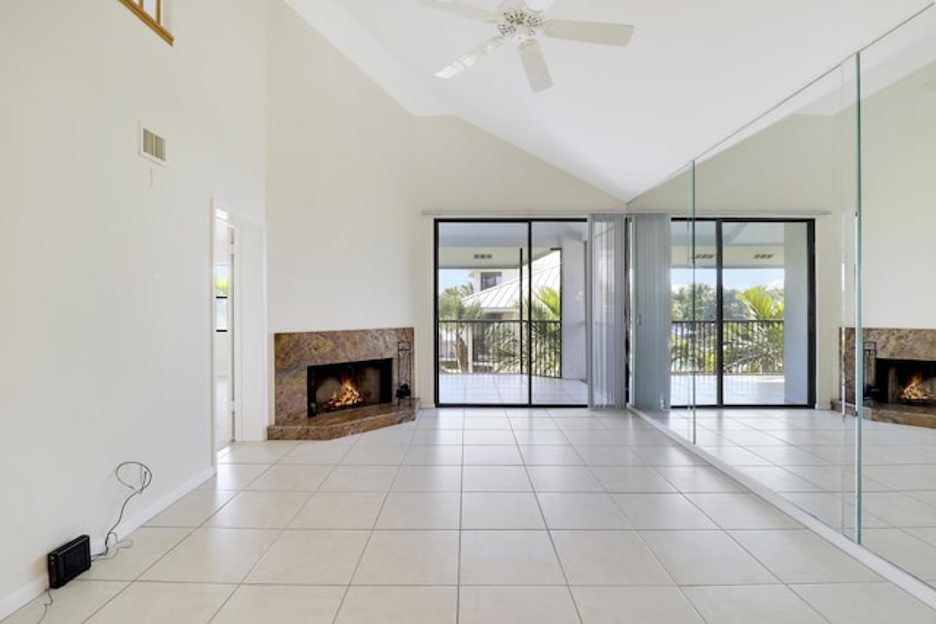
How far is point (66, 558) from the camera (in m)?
2.055
